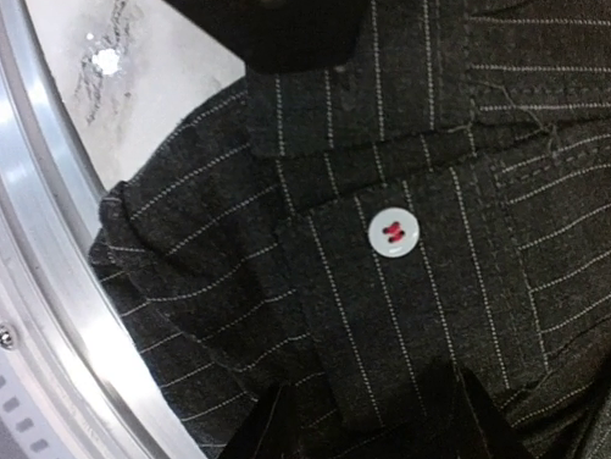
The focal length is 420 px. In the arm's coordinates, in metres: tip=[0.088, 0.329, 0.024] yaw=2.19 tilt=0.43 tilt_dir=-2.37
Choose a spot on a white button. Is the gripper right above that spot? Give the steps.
White button: at (394, 228)
Where the gripper would land: (360, 401)
Error right in the image ≈ 0.009 m
Error up in the image ≈ 0.043 m
Image right, in the arm's axes = (cos(yaw), sin(yaw)) = (cos(2.19), sin(2.19)) = (-0.580, 0.814)
Image up, in the arm's axes = (-sin(yaw), cos(yaw)) = (-0.814, -0.580)
Move = error right · image right + error up · image up = 0.009 · (-0.580, 0.814) + 0.043 · (-0.814, -0.580) = (-0.040, -0.018) m
Target = tip + move = (0.088, 0.329) + (-0.040, -0.018) = (0.048, 0.311) m
Distance to move = √((-0.040)² + (-0.018)²) = 0.044 m
Lined up (within 0.02 m)? 0.044 ≥ 0.02, so no
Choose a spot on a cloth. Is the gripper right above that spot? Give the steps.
Cloth: at (543, 94)
Where the gripper would land: (360, 401)
Error right in the image ≈ 0.044 m
Error up in the image ≈ 0.073 m
Image right, in the arm's axes = (cos(yaw), sin(yaw)) = (cos(2.19), sin(2.19)) = (-0.580, 0.814)
Image up, in the arm's axes = (-sin(yaw), cos(yaw)) = (-0.814, -0.580)
Move = error right · image right + error up · image up = 0.044 · (-0.580, 0.814) + 0.073 · (-0.814, -0.580) = (-0.085, -0.007) m
Target = tip + move = (0.088, 0.329) + (-0.085, -0.007) = (0.003, 0.322) m
Distance to move = √((-0.085)² + (-0.007)²) = 0.085 m
Lined up (within 0.02 m)? 0.085 ≥ 0.02, so no
